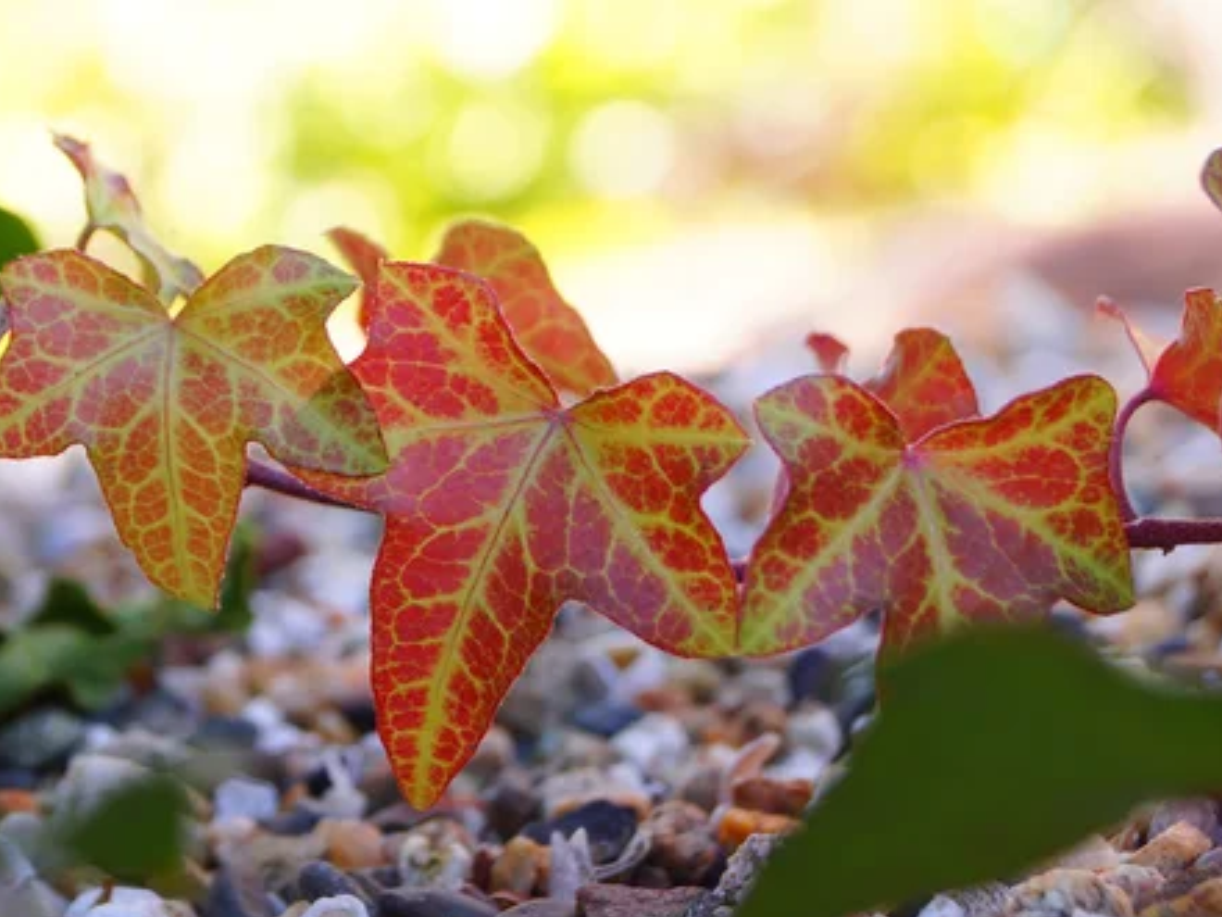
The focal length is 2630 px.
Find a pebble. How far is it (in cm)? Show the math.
Location: (634, 910)
Opposite edges: (581, 915), (706, 896)
Size in the image = √((706 - 581)² + (915 - 896)²) = 126 px
Real size ≈ 1.3 cm
Depth = focal length × real size / size in the image = 2630 × 1.3 / 126 = 27.1 cm
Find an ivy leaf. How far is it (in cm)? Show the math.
Location: (517, 515)
Opposite edges: (429, 804), (495, 298)
Size in the image = √((495 - 429)² + (804 - 298)²) = 510 px
Real size ≈ 4.8 cm
Depth = focal length × real size / size in the image = 2630 × 4.8 / 510 = 24.8 cm
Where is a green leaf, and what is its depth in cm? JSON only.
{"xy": [984, 779], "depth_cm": 18.5}
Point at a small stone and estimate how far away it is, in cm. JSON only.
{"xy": [1059, 904], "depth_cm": 23.7}
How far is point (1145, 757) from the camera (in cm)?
18.5
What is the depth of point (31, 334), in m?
0.247
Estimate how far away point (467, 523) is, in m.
0.248
